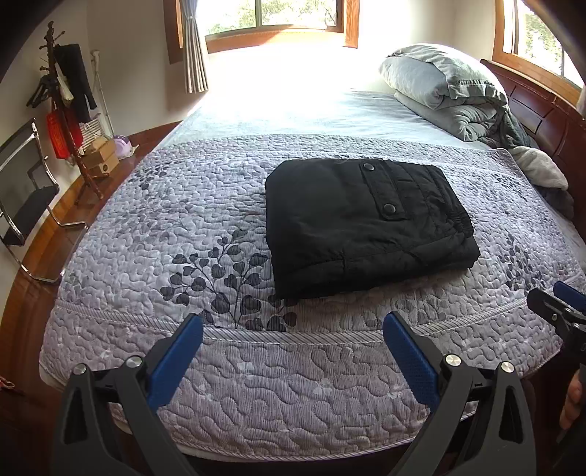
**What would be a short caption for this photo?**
Black garment on a quilted bed

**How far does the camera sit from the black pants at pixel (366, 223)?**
approximately 279 mm

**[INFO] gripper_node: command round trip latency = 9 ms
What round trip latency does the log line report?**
The log line reports a round trip latency of 9 ms.

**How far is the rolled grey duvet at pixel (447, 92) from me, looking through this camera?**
approximately 667 mm

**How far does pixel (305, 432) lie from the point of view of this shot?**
approximately 178 mm

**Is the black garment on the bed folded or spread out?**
Folded

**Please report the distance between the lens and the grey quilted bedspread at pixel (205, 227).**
approximately 366 mm

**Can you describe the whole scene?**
A bedroom with a large bed covered by a grey quilted spread with a leaf pattern, and a folded black garment lying on it. Bunched-up bedding sits near the wooden headboard, and a coat rack and a chair stand on the wooden floor to the left. Black and blue gripper fingers reach in from the bottom and right edges.

